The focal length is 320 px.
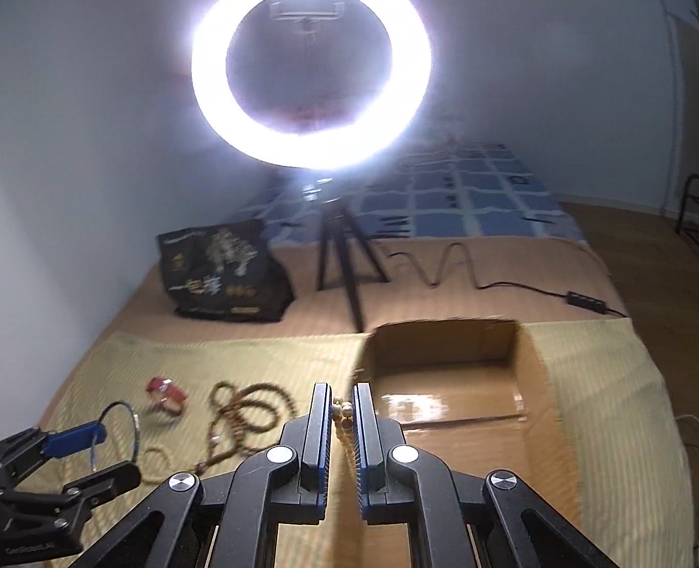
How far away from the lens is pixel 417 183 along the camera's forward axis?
0.92 metres

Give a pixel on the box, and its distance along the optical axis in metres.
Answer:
(451, 396), 0.305 metres

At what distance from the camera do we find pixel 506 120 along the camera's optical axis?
1.27 meters

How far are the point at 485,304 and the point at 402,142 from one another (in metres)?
0.82

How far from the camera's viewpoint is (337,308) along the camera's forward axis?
0.47 metres

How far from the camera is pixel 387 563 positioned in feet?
0.59

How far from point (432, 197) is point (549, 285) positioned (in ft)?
1.50

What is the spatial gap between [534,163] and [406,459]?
5.631 ft

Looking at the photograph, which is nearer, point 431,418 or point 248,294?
point 431,418

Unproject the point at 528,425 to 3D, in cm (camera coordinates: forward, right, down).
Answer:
(24.8, 17.3, 13.1)

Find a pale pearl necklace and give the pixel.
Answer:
(346, 411)

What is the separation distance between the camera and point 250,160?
112.1 cm

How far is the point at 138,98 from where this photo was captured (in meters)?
0.59

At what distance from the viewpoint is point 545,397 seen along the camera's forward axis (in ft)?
0.75

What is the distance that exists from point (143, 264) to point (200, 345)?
15.29 inches

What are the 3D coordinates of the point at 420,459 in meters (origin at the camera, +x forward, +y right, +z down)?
(0.073, 0.019, 0.045)

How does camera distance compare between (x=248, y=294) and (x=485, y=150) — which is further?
(x=485, y=150)

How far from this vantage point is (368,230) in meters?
0.70

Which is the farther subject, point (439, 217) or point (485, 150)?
point (485, 150)

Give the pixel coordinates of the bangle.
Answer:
(136, 421)
